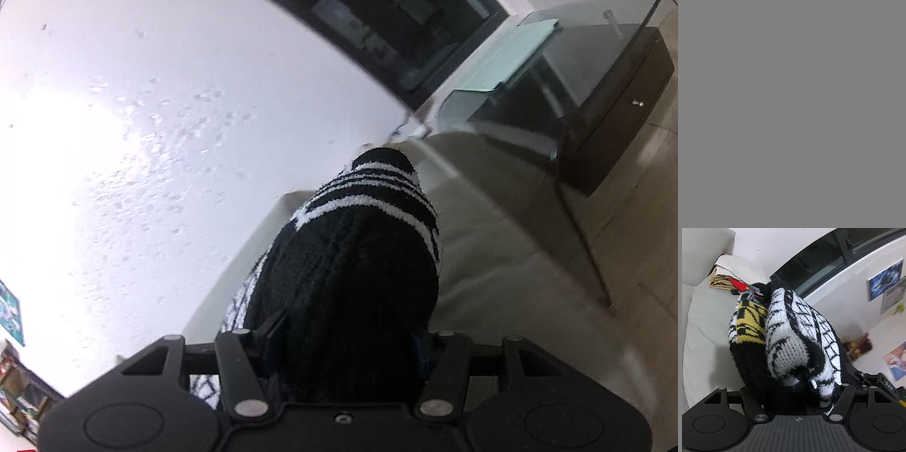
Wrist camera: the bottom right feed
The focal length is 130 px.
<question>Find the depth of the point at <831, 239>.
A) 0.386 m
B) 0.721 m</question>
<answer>B</answer>
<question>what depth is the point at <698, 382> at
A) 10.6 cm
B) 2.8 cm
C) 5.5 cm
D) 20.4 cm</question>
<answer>D</answer>
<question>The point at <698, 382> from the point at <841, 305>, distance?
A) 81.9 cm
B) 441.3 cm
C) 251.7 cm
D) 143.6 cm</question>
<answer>D</answer>
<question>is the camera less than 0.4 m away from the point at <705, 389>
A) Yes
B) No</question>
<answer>A</answer>
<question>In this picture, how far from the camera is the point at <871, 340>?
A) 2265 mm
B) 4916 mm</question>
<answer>A</answer>
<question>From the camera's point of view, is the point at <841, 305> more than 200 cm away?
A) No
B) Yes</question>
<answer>A</answer>
